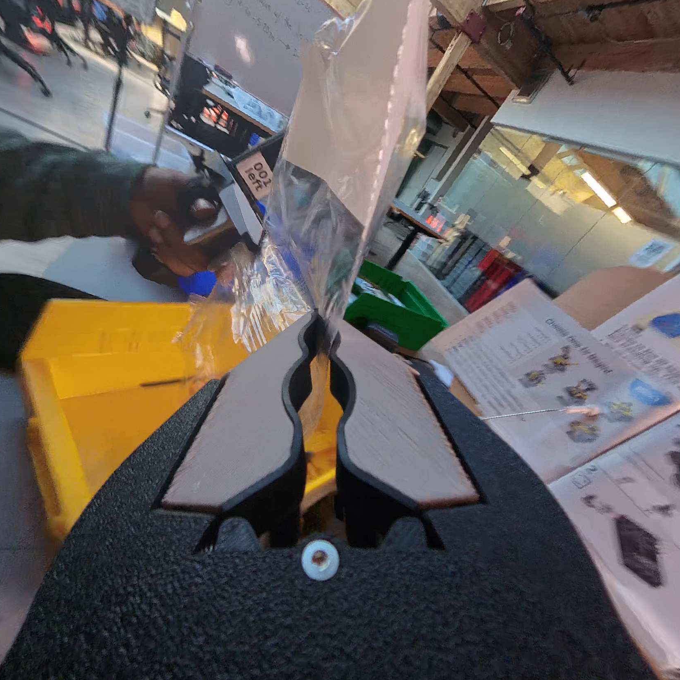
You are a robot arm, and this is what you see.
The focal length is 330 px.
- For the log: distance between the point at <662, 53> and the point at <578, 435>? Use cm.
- Roughly 569.5 cm in a straight line.
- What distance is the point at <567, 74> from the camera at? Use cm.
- The point at <567, 74> sits about 456.0 cm away.
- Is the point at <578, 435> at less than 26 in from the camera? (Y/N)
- Y.
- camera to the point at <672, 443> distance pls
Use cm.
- Its depth is about 27.2 cm.
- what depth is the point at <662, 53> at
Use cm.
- Looks like 381.4 cm.
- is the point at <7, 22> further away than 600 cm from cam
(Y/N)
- N.
